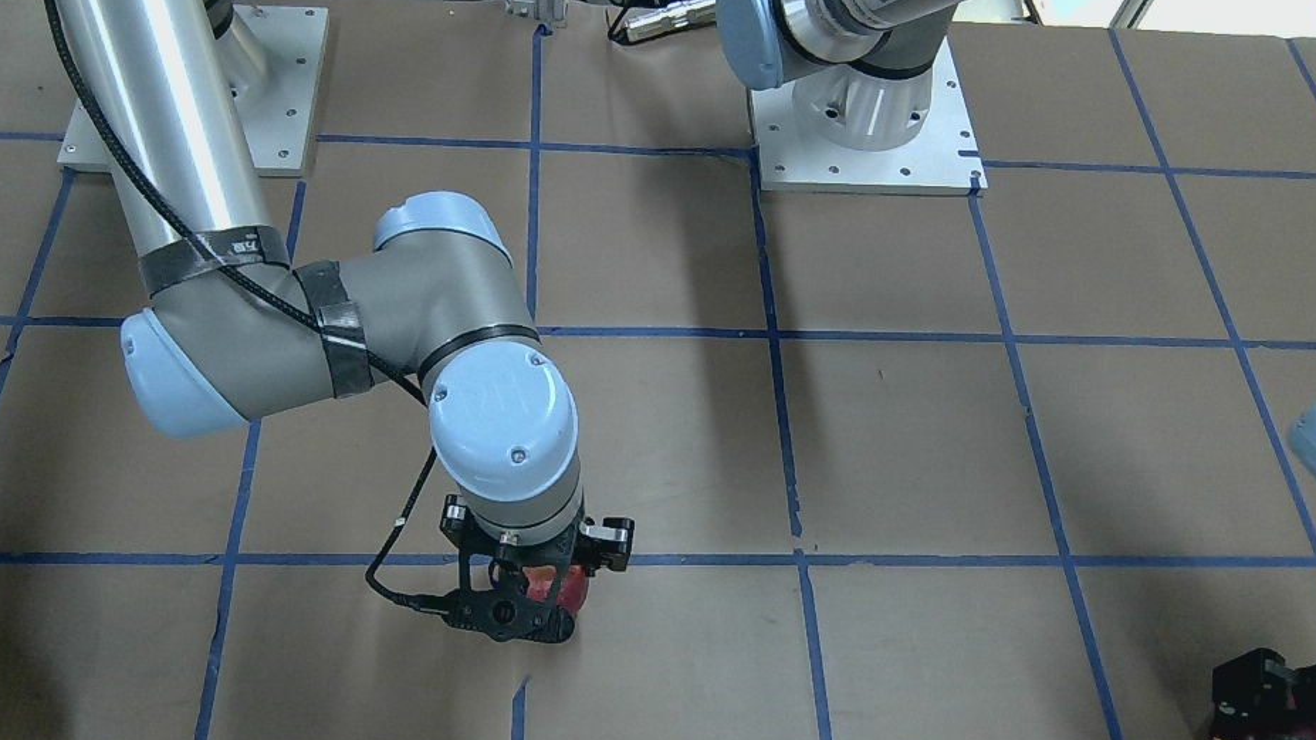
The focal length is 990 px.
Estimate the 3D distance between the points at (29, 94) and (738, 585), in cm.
93.8
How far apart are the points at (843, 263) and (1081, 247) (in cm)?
26.0
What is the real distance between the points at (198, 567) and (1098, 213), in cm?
98.5
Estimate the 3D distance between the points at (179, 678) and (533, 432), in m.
0.463
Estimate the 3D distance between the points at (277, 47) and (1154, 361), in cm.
100.1
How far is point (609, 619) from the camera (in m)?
0.831
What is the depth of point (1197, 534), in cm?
89.8
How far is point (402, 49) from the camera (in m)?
1.158
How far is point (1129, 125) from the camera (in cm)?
115.3
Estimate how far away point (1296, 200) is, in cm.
110.1
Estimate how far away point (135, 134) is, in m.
0.531
